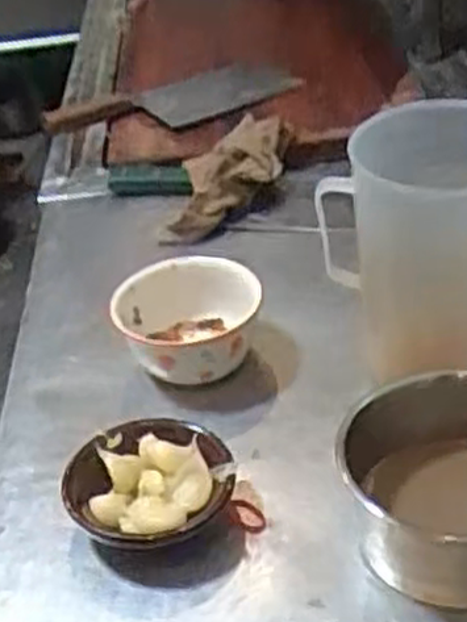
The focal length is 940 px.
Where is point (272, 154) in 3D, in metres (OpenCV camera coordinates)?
(0.044, -0.167, 1.045)

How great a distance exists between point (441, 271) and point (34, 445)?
14.07 inches

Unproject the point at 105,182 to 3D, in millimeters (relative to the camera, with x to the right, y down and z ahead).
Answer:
(-142, -141, 1090)

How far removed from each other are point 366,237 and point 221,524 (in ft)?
0.81

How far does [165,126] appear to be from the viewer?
117.2 cm

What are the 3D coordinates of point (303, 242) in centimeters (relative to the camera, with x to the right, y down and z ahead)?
(7.2, -6.8, 97.6)

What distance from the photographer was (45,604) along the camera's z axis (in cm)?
62.9

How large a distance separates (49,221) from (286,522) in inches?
21.64

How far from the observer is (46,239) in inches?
41.79

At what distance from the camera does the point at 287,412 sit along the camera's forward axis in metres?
0.77

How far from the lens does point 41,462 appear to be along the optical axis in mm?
742

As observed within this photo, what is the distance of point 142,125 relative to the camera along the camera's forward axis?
1.19 metres

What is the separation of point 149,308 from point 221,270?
79 mm

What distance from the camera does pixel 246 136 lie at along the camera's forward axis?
42.56 inches

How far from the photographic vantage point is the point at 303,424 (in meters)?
0.75

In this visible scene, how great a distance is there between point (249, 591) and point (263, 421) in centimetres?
17.6

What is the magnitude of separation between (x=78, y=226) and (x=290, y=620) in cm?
59.2

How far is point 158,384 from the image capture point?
0.82 metres
